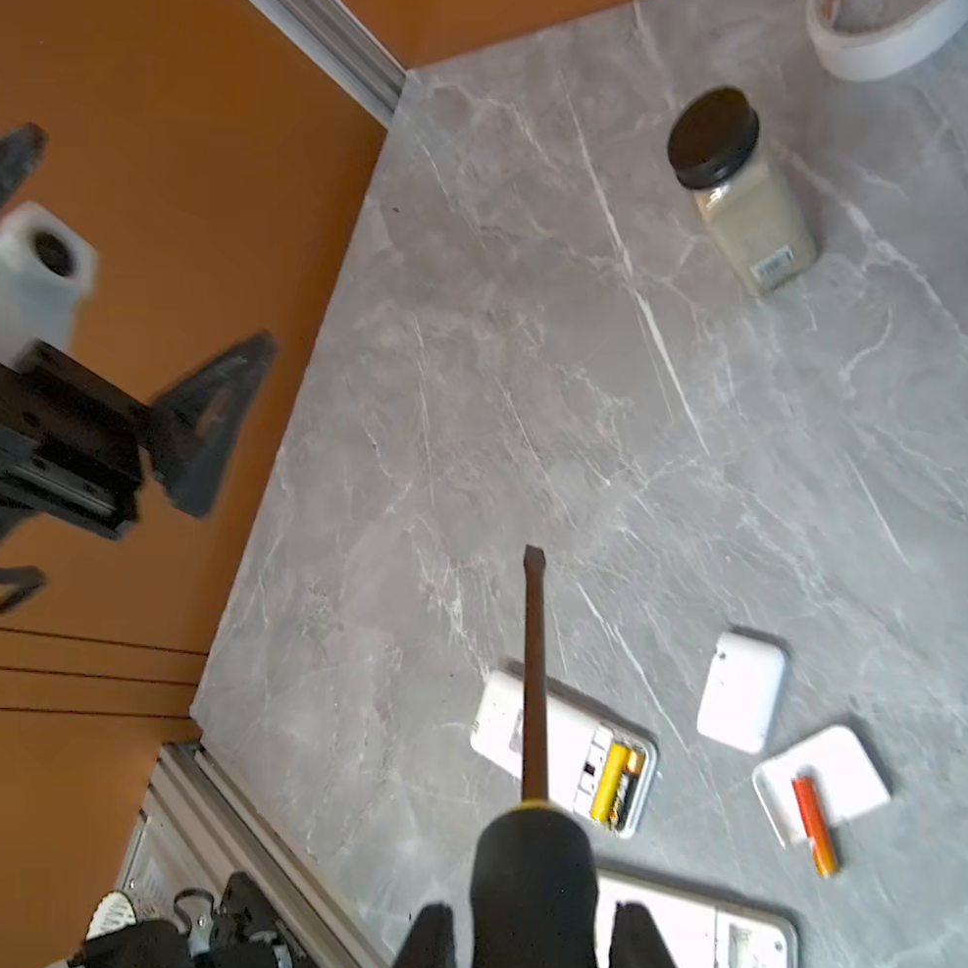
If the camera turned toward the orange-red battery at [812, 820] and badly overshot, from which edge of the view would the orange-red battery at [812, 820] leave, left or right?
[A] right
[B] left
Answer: [B]
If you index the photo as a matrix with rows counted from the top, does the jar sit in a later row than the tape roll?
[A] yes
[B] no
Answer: [A]
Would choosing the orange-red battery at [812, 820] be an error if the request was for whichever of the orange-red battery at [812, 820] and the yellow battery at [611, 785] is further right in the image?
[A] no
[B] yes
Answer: [A]
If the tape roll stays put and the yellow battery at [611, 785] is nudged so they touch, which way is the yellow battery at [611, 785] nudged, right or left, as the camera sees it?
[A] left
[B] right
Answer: [B]
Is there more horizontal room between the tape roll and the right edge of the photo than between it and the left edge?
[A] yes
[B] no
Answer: [B]
